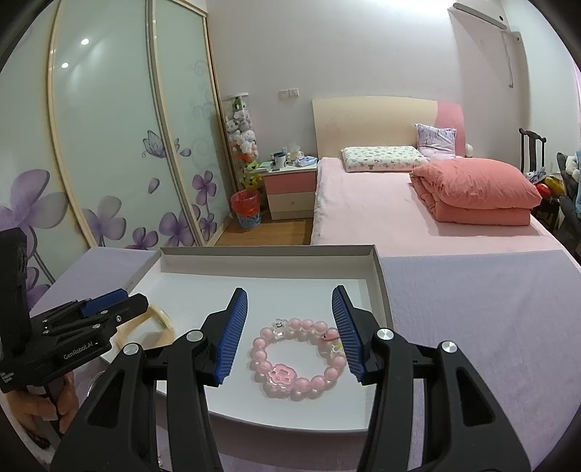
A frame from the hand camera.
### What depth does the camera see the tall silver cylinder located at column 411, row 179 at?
There isn't a tall silver cylinder in this view.

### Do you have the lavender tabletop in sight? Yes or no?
yes

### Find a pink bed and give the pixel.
column 399, row 203

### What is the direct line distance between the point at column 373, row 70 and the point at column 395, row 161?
That's roughly 0.93 m.

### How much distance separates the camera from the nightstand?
Looks like 1.86 m.

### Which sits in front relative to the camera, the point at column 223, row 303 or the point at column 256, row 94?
The point at column 223, row 303 is the nearer one.

